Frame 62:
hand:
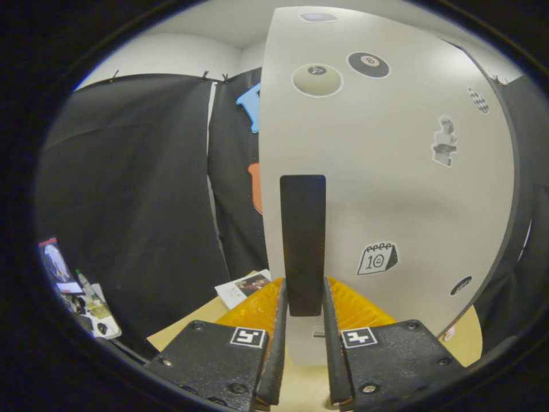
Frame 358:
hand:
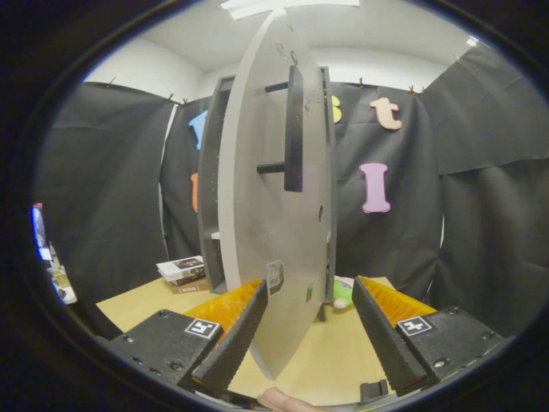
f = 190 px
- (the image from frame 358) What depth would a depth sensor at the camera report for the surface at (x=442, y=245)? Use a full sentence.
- Relative to the camera, the surface at (x=442, y=245) sits at a depth of 73.5 centimeters.
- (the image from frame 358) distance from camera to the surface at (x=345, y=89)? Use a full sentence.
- The depth of the surface at (x=345, y=89) is 97.5 centimeters.
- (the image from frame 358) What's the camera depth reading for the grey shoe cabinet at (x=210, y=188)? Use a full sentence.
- The range from the camera to the grey shoe cabinet at (x=210, y=188) is 56.8 centimeters.
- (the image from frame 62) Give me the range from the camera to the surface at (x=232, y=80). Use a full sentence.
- In camera coordinates, the surface at (x=232, y=80) has a depth of 97.7 centimeters.
